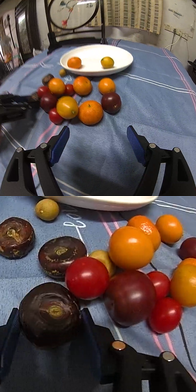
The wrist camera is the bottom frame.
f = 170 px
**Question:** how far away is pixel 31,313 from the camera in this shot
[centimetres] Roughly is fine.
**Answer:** 10

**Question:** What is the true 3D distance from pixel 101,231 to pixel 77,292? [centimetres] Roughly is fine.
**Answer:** 10

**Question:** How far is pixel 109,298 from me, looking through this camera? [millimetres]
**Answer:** 124

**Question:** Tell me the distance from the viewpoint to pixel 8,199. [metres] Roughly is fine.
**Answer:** 0.17

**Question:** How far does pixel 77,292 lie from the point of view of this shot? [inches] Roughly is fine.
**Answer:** 4

